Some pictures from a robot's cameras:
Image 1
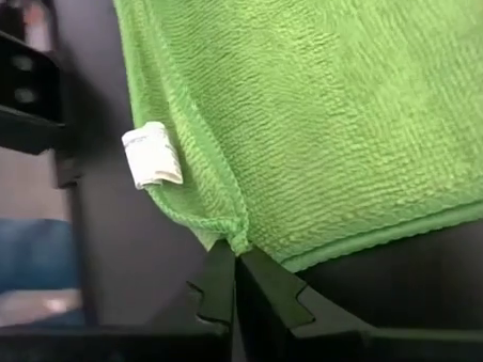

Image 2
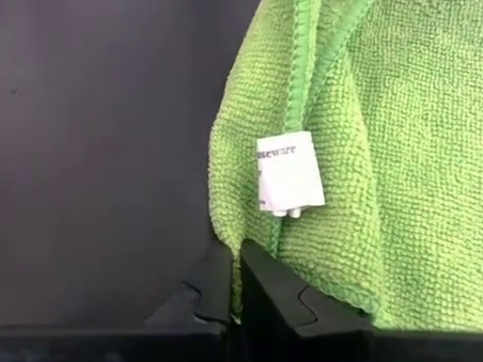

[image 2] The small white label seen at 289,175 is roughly 0.018 metres across.
